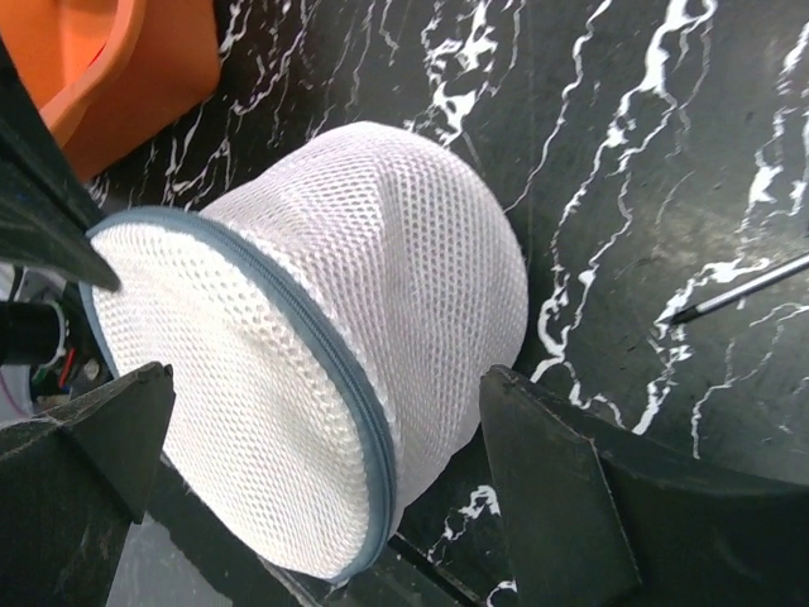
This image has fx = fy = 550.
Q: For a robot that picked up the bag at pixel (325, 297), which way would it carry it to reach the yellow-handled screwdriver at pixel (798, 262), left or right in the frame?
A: right
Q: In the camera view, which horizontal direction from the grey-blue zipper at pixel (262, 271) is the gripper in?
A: right
